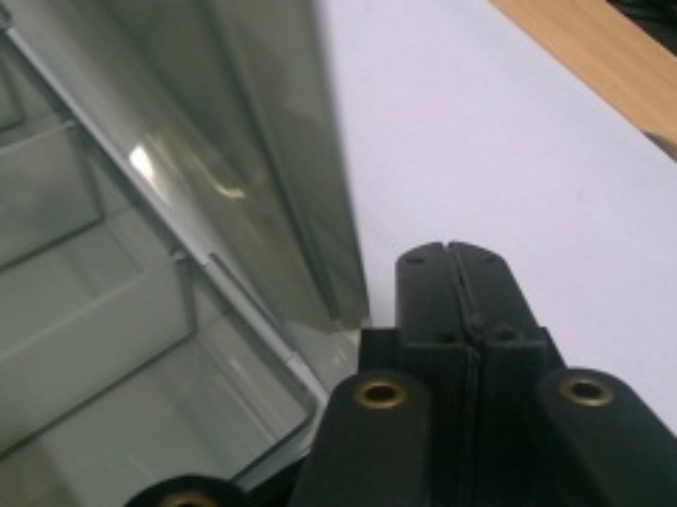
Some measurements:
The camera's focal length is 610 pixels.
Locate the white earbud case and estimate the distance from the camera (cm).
Not found
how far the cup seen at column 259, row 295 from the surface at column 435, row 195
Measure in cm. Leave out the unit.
Not in this picture
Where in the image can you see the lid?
column 218, row 88
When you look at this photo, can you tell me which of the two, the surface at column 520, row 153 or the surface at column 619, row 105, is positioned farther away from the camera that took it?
surface at column 619, row 105
